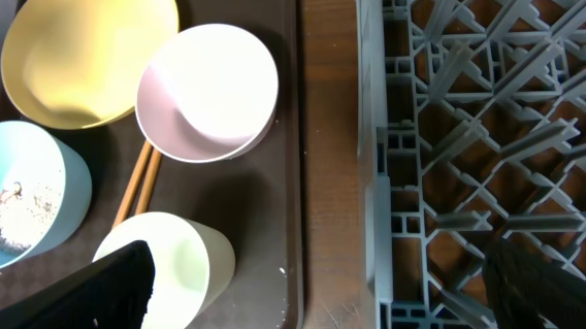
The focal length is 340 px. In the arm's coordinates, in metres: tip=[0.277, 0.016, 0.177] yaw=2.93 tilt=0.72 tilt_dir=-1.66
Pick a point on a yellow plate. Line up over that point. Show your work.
Yellow plate: pixel (93, 25)
Spot straight below the gripper: (337, 252)
Offset right in the image ≈ -0.249 m
Offset up in the image ≈ 0.224 m
Image right, in the arm's axes = (cos(yaw), sin(yaw)) = (cos(2.93), sin(2.93)) = (-0.978, 0.210)
Image up, in the arm's axes = (-sin(yaw), cos(yaw)) = (-0.210, -0.978)
Move = offset right × image right + offset up × image up = -0.249 × (-0.978, 0.210) + 0.224 × (-0.210, -0.978) = (0.196, -0.271) m
Target = tip + move = (0.277, 0.016) + (0.196, -0.271) = (0.473, -0.255) m
Length of the move = √(0.196² + (-0.271)²) = 0.334 m
Lined up before the move (within 0.02 m)? 0.334 ≥ 0.02, so no
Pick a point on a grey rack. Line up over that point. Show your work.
Grey rack: pixel (501, 42)
Spot straight below the gripper: (337, 252)
Offset right in the image ≈ 0.144 m
Offset up in the image ≈ 0.170 m
Image right, in the arm's axes = (cos(yaw), sin(yaw)) = (cos(2.93), sin(2.93)) = (-0.978, 0.210)
Image up, in the arm's axes = (-sin(yaw), cos(yaw)) = (-0.210, -0.978)
Move = offset right × image right + offset up × image up = 0.144 × (-0.978, 0.210) + 0.170 × (-0.210, -0.978) = (-0.177, -0.136) m
Target = tip + move = (0.277, 0.016) + (-0.177, -0.136) = (0.100, -0.120) m
Length of the move = √((-0.177)² + (-0.136)²) = 0.223 m
Lined up before the move (within 0.02 m)? 0.223 ≥ 0.02, so no
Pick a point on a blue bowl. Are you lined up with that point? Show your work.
Blue bowl: pixel (27, 156)
Spot straight below the gripper: (337, 252)
Offset right in the image ≈ -0.276 m
Offset up in the image ≈ 0.081 m
Image right, in the arm's axes = (cos(yaw), sin(yaw)) = (cos(2.93), sin(2.93)) = (-0.978, 0.210)
Image up, in the arm's axes = (-sin(yaw), cos(yaw)) = (-0.210, -0.978)
Move = offset right × image right + offset up × image up = -0.276 × (-0.978, 0.210) + 0.081 × (-0.210, -0.978) = (0.253, -0.137) m
Target = tip + move = (0.277, 0.016) + (0.253, -0.137) = (0.530, -0.121) m
Length of the move = √(0.253² + (-0.137)²) = 0.288 m
Lined up (within 0.02 m)? 0.288 ≥ 0.02, so no
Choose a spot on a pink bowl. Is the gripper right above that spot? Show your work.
Pink bowl: pixel (207, 90)
Spot straight below the gripper: (337, 252)
Offset right in the image ≈ -0.114 m
Offset up in the image ≈ 0.141 m
Image right, in the arm's axes = (cos(yaw), sin(yaw)) = (cos(2.93), sin(2.93)) = (-0.978, 0.210)
Image up, in the arm's axes = (-sin(yaw), cos(yaw)) = (-0.210, -0.978)
Move = offset right × image right + offset up × image up = -0.114 × (-0.978, 0.210) + 0.141 × (-0.210, -0.978) = (0.082, -0.162) m
Target = tip + move = (0.277, 0.016) + (0.082, -0.162) = (0.359, -0.146) m
Length of the move = √(0.082² + (-0.162)²) = 0.182 m
Lined up (within 0.02 m)? 0.182 ≥ 0.02, so no
